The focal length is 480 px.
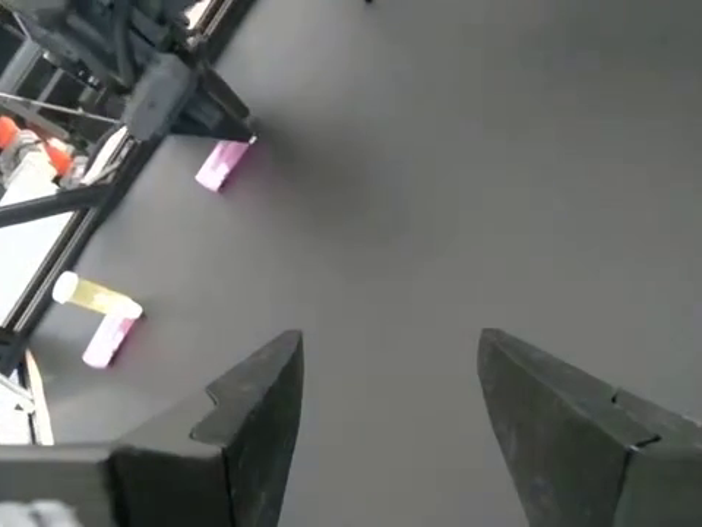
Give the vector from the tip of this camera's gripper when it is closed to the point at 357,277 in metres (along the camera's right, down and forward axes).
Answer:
(-0.005, -0.011, 0.177)

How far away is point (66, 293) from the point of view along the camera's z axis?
41.1 cm

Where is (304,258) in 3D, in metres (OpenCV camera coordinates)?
(-0.032, -0.003, 0.322)

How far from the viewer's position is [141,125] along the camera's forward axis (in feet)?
1.051

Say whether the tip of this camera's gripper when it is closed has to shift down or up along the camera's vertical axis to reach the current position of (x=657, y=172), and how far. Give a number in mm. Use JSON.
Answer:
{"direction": "up", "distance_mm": 59}

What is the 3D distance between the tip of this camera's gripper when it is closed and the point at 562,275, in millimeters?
134

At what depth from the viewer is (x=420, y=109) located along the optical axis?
0.312 m

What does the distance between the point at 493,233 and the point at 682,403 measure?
10.8cm

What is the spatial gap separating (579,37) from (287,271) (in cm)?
22.3

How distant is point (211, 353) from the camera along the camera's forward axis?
344 millimetres

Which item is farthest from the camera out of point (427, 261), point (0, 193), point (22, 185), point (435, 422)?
point (0, 193)

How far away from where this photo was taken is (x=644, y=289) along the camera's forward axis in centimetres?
18.9

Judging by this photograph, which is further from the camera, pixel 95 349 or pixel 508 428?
pixel 95 349

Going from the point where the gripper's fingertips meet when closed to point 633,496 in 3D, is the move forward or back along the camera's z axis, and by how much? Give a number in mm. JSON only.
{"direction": "back", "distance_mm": 52}

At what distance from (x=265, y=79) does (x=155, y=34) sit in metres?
0.136

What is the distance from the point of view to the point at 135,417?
369 mm

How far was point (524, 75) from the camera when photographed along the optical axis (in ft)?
0.889

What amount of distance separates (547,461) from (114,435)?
0.391 m

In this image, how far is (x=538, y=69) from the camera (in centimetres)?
26.6

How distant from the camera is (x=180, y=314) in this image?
0.389m

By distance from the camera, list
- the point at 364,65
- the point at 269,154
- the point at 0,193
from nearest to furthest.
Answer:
the point at 364,65, the point at 269,154, the point at 0,193

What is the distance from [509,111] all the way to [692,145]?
9.3 cm

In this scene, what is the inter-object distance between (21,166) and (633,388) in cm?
287.5

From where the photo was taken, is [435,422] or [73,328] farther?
[73,328]

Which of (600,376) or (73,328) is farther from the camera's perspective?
(73,328)

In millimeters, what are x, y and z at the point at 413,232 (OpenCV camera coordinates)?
(36, -18, 274)

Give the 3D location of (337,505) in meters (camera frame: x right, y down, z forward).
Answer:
(-0.007, 0.120, 0.233)
